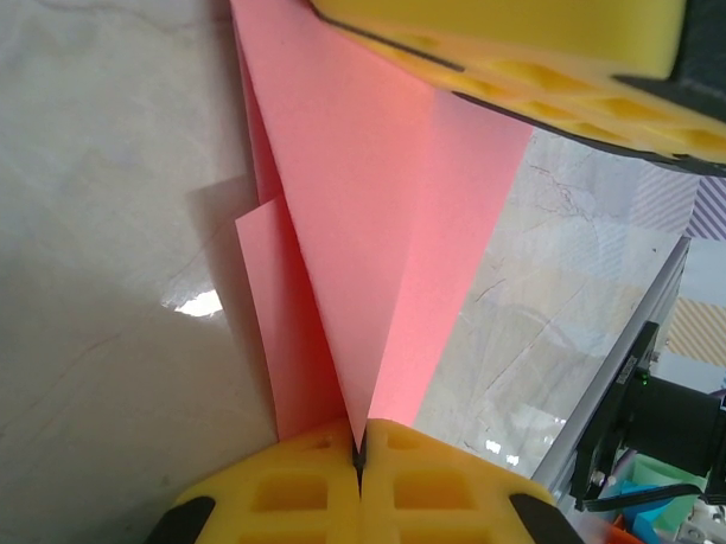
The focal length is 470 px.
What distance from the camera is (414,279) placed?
0.336 feet

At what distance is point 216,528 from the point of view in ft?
0.186

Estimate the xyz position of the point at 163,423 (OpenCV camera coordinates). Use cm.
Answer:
(-2.6, 2.0, 6.1)

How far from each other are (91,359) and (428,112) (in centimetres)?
7.1

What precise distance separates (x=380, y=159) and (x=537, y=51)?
0.042 meters

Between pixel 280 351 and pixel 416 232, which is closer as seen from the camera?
pixel 280 351

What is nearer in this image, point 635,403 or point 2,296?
point 2,296

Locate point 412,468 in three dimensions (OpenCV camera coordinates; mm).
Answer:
(7, 30, 71)

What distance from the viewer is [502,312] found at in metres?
0.147

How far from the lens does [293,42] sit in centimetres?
6.2

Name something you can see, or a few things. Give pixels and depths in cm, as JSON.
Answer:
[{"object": "paper plane", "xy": [374, 256], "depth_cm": 8.8}]

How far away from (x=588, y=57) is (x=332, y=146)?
0.041 m

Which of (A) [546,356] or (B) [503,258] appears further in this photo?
(A) [546,356]

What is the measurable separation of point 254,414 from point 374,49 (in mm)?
59

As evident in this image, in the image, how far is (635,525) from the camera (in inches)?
26.86

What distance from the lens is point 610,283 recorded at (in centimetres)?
26.8

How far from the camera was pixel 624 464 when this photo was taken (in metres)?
0.414

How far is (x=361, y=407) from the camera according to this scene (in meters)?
0.088
